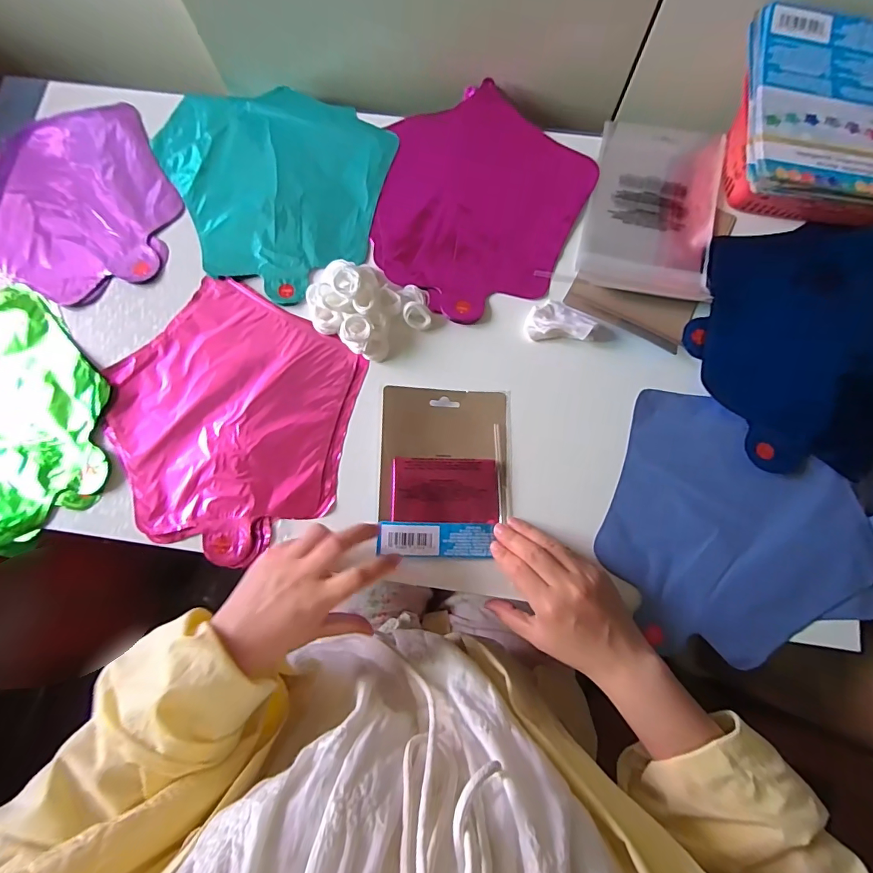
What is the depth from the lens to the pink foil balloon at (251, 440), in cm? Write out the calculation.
Edge pixels: (234, 280), (234, 568)
Physical size across the view ≈ 26.7 cm
Size in the image = 568 - 280 = 288 px
Focal length ≈ 440 px
Depth = focal length × physical size / size in the image = 440 × 26.7 / 288 = 40.8 cm
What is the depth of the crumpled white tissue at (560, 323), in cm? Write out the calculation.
Edge pixels: (524, 322), (597, 322)
Physical size across the view ≈ 7.0 cm
Size in the image = 597 - 524 = 73 px
Depth = focal length × physical size / size in the image = 440 × 7.0 / 73 = 42.2 cm
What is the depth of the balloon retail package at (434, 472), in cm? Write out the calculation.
Edge pixels: (443, 390), (443, 559)
Physical size across the view ≈ 15.1 cm
Size in the image = 559 - 390 = 169 px
Depth = focal length × physical size / size in the image = 440 × 15.1 / 169 = 39.3 cm
